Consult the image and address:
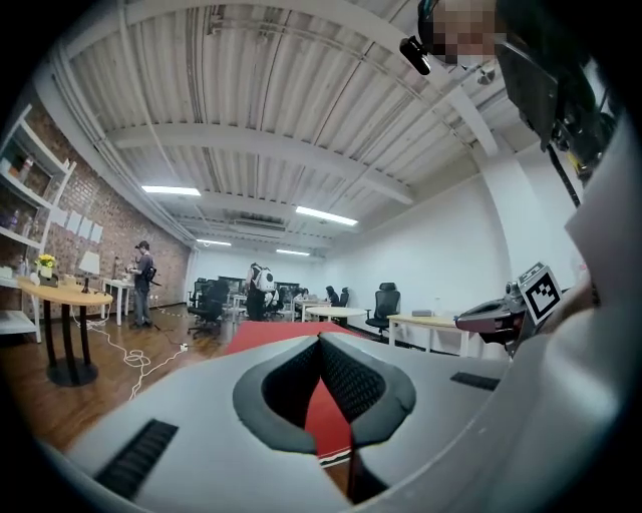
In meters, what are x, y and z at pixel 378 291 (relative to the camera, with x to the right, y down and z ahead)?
(1.165, 0.700, 2.978)

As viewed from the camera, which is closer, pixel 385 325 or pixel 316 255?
pixel 385 325

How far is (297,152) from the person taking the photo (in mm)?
1655

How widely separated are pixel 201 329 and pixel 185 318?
46.72 inches

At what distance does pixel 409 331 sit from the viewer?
2310mm

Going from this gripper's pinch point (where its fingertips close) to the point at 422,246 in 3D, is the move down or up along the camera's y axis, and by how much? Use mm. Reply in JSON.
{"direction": "up", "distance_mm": 225}

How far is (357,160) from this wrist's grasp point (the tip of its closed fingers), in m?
2.48

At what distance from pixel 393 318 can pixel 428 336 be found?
3.035 ft

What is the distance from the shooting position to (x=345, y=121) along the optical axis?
142.4cm

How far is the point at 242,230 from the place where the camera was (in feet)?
13.52

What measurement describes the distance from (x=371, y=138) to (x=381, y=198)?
146.3cm

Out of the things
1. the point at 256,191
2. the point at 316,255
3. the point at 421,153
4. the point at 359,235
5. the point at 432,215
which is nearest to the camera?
the point at 421,153

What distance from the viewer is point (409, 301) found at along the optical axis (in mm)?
2423

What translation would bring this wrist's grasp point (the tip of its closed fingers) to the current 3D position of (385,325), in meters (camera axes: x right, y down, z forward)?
(1.089, 1.122, 2.270)

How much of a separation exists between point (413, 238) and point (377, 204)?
45.84 inches

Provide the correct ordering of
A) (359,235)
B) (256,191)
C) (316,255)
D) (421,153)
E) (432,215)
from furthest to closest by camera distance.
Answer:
1. (316,255)
2. (359,235)
3. (256,191)
4. (432,215)
5. (421,153)

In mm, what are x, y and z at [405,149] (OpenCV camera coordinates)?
(1175, -1513, 1710)

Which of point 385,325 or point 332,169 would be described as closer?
point 332,169

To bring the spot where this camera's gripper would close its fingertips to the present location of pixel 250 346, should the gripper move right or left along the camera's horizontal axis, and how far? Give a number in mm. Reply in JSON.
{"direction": "left", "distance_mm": 378}

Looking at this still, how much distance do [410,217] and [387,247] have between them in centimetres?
78.9

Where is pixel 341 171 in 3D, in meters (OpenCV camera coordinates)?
(0.270, -1.183, 1.928)

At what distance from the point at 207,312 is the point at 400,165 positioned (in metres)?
4.36

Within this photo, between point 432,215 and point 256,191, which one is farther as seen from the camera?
point 256,191

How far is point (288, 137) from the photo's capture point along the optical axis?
1.63 meters

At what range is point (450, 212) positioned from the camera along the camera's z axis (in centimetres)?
180.8

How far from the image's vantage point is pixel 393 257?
286.8 cm

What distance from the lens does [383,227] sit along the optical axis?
3.17 m
